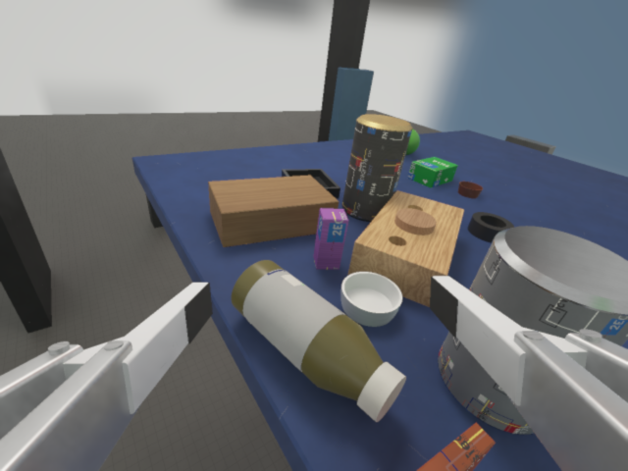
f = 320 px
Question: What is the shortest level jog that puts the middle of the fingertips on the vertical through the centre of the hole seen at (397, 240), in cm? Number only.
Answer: 17

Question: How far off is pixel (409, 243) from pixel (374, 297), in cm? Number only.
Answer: 6

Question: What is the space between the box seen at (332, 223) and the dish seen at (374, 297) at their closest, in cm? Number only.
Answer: 3

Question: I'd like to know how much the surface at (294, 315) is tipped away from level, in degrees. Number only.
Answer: 32

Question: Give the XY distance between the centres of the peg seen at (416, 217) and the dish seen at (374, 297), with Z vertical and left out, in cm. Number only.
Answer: 10

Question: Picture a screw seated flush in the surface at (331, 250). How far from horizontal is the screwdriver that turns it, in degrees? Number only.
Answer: 0

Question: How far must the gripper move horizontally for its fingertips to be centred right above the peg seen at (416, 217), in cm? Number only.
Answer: 21

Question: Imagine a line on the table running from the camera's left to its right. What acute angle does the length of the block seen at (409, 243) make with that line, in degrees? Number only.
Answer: 62

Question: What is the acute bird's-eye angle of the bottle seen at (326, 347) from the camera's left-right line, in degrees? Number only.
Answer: 44

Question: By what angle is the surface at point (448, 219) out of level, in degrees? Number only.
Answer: 0

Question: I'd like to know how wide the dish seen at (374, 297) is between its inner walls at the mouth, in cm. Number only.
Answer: 5

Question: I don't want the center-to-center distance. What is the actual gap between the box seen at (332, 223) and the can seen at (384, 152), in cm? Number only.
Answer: 9

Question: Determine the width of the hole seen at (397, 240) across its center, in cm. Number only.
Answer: 2

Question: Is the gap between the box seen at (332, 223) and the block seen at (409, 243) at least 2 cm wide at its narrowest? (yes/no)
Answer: No.

